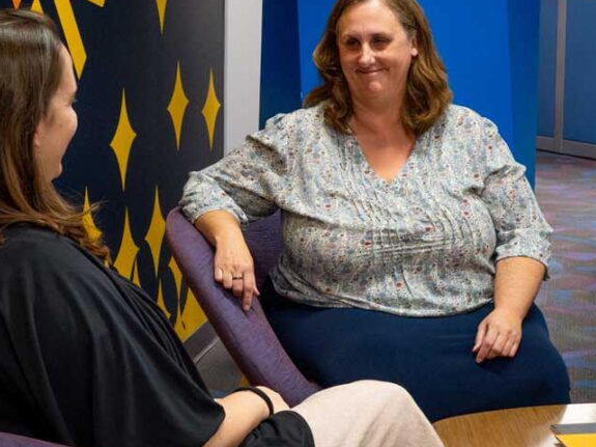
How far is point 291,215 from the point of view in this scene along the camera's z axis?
2.58 m

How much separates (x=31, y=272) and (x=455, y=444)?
0.95m

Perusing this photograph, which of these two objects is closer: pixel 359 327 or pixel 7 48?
pixel 7 48

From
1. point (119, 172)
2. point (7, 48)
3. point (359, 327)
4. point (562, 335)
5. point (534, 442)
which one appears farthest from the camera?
point (562, 335)

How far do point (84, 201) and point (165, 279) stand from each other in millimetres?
886

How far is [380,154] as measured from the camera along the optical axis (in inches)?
104

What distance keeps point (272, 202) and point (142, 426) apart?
129 cm

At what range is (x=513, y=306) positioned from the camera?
8.07 feet

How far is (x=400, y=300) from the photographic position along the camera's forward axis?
8.25 feet

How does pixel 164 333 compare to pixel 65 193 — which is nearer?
pixel 164 333

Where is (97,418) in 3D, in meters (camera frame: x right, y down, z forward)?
(-0.25, 0.25, 1.41)

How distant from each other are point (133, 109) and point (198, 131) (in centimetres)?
75

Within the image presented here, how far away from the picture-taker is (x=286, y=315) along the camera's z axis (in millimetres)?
2570

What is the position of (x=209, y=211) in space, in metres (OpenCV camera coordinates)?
(-0.20, -0.03, 2.56)

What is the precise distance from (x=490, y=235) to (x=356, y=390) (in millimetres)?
910

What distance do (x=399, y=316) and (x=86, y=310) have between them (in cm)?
120

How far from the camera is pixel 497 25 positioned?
145 inches

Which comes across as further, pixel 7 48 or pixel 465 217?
pixel 465 217

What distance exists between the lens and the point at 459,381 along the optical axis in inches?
93.6

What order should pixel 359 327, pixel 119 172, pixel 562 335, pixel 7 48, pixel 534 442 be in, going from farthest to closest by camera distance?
pixel 562 335
pixel 119 172
pixel 359 327
pixel 534 442
pixel 7 48

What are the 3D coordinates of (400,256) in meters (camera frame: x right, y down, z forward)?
(0.23, 0.08, 2.51)

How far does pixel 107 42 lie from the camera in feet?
9.85

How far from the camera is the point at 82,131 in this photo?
9.45 feet
